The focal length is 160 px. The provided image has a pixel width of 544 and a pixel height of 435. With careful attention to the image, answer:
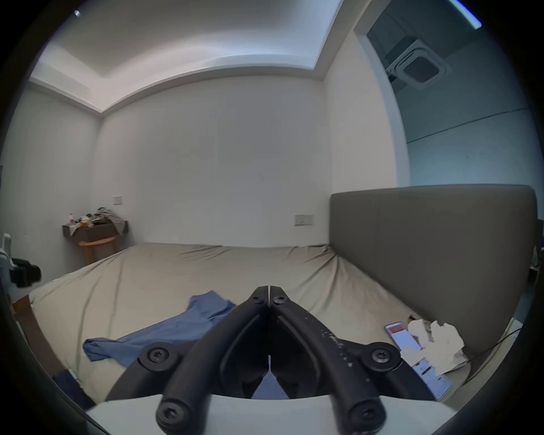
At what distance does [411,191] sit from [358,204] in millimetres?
441

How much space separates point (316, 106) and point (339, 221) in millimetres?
1219

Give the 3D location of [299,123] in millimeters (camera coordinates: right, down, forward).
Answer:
(277, -940, 1415)

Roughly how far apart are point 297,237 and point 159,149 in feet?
5.728

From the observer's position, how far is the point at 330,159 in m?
1.459

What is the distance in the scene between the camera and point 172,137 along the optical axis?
4.468 feet

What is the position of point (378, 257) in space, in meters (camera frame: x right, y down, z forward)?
(0.556, 0.203, 0.706)

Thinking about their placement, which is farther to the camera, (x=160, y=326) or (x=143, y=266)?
(x=143, y=266)

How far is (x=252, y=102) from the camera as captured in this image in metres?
1.372

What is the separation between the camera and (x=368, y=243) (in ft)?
2.677

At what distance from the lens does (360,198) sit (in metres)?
0.901

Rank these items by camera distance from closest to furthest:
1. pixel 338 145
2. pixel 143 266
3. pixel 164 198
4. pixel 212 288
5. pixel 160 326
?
pixel 160 326, pixel 212 288, pixel 143 266, pixel 338 145, pixel 164 198

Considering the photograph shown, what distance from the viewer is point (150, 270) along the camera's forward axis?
2.733 ft

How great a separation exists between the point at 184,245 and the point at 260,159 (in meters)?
1.126

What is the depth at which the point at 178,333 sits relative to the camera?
0.390 metres

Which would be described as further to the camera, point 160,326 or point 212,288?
point 212,288

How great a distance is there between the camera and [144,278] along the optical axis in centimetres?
70.6

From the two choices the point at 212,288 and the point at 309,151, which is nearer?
the point at 212,288

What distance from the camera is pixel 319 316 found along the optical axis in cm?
52.4

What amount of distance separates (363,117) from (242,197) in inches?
47.12

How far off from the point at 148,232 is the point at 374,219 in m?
2.056

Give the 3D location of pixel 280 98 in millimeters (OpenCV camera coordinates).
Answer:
(83, -1243, 1381)

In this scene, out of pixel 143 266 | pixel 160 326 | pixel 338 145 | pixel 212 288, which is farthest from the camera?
pixel 338 145
